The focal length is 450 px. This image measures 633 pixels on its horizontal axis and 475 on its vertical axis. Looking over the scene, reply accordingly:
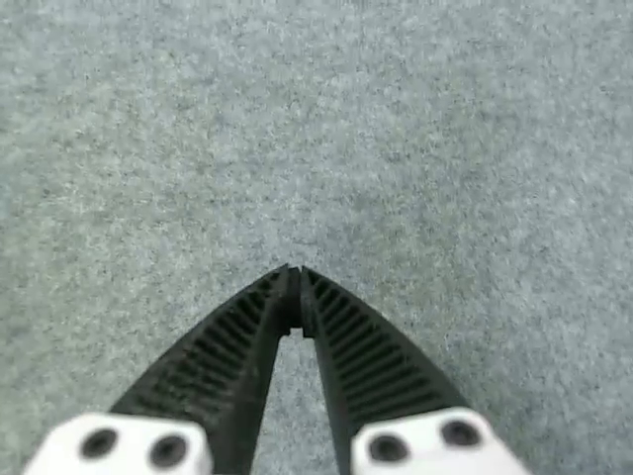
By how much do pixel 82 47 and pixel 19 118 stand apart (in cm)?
4.9

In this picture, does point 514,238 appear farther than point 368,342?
Yes

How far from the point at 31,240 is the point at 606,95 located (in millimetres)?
308

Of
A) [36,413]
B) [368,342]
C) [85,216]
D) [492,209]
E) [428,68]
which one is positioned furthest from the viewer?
[428,68]

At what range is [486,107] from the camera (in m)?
0.245

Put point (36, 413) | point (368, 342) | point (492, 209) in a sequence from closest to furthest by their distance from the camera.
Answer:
point (368, 342), point (36, 413), point (492, 209)

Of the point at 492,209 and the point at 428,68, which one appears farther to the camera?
the point at 428,68

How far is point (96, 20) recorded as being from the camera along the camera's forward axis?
23.9 centimetres

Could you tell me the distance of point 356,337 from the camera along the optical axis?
0.103 m

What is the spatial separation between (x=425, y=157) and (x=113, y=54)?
0.171 meters

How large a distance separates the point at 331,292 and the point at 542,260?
0.146 meters

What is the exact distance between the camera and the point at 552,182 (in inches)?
9.20

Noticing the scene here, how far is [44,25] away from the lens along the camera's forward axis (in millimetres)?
235

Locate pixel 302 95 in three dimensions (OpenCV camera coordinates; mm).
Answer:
(-5, -72, 238)

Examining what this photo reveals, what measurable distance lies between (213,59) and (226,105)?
0.029 metres

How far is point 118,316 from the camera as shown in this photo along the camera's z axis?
0.631 ft

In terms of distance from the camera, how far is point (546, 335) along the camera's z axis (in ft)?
0.680

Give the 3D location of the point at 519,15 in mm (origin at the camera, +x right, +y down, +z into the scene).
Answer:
(124, -128, 268)

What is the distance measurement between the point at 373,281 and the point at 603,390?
0.374 feet

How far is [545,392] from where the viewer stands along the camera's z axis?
0.199 meters

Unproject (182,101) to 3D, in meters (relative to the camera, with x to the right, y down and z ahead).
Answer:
(-0.066, -0.066, 0.229)

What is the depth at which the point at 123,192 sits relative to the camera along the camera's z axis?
0.211m

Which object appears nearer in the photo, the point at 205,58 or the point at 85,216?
the point at 85,216
